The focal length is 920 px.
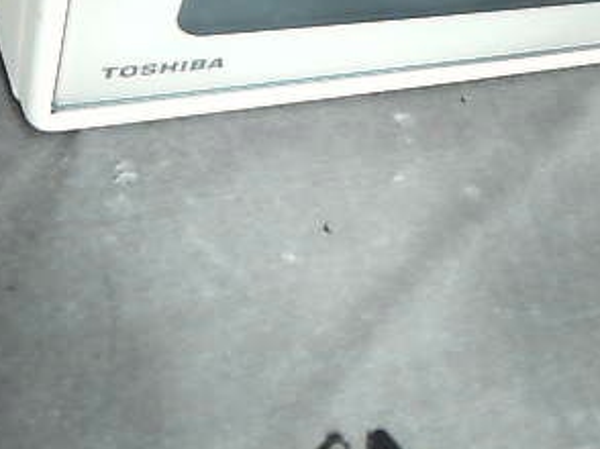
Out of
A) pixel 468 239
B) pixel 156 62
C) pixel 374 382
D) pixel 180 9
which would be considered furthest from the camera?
pixel 468 239

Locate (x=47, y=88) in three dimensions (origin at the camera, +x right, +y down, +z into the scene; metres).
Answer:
(-0.078, -0.042, 0.295)

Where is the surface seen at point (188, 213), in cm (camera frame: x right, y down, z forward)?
(-4.1, -0.4, 34.8)

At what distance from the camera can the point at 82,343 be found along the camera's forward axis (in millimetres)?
314

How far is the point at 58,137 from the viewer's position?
1.136 feet

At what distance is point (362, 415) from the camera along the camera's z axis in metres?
0.33

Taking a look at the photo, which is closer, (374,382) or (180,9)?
(180,9)

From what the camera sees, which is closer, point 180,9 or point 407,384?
point 180,9

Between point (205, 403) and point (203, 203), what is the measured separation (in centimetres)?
7.7

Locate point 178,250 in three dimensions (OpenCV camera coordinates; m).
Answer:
(-0.044, 0.009, 0.340)

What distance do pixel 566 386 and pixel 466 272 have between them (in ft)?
0.20

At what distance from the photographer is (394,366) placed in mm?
345

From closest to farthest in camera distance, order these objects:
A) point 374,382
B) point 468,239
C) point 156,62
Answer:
point 156,62 → point 374,382 → point 468,239

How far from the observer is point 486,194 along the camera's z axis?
1.299ft

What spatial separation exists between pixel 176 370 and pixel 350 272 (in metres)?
0.08

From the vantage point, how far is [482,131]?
41.1 cm

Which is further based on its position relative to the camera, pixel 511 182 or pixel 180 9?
pixel 511 182

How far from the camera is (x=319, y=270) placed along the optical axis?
1.160 feet

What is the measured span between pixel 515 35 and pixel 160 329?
0.18 metres

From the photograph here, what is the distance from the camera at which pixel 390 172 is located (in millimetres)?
385

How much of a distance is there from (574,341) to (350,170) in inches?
4.59

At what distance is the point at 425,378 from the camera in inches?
13.65
